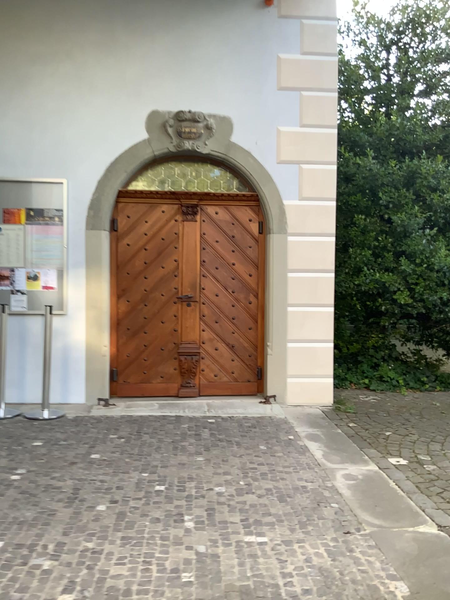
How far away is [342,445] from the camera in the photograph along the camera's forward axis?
154 inches

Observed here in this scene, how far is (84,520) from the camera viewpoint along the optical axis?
2.59 meters

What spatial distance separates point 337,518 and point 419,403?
2439 mm

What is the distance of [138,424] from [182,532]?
188cm

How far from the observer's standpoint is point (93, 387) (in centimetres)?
489

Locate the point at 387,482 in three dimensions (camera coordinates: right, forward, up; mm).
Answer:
(1055, 3232, -1228)

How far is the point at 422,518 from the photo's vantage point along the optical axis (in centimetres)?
277

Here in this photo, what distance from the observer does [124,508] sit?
2.73 metres

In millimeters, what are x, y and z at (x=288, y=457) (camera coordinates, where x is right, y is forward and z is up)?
(468, 3633, -1192)

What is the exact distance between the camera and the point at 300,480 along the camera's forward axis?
3221 mm

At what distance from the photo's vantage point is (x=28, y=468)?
3238 mm

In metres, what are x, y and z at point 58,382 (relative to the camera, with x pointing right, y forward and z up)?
(-1.55, 4.68, -0.83)

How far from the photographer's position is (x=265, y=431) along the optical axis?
4215 millimetres

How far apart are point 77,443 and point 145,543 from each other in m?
1.56

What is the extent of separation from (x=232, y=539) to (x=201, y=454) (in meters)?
1.18

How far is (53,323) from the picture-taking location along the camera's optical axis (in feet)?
15.3
